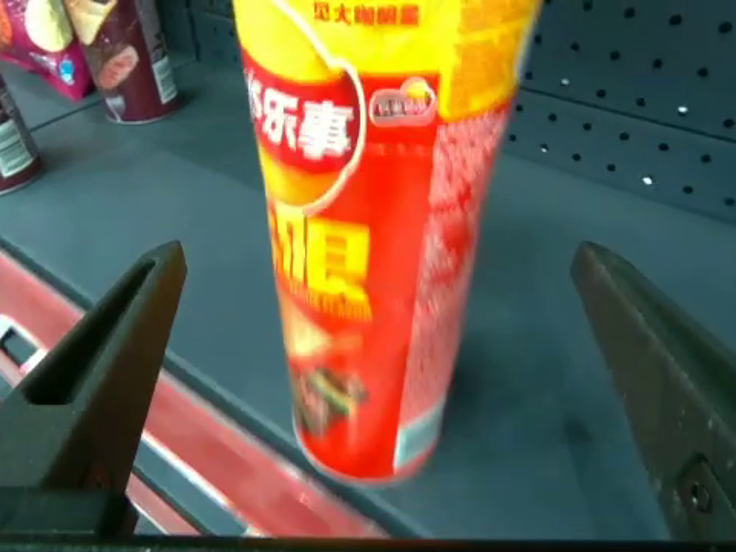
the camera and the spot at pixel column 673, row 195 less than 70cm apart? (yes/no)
yes

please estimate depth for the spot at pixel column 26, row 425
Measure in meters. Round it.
around 0.07m

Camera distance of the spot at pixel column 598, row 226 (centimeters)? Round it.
around 33cm

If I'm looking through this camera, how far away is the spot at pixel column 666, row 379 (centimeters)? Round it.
around 9cm

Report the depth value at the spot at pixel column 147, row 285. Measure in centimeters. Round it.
around 10cm

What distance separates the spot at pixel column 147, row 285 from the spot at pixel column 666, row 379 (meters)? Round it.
around 0.10m

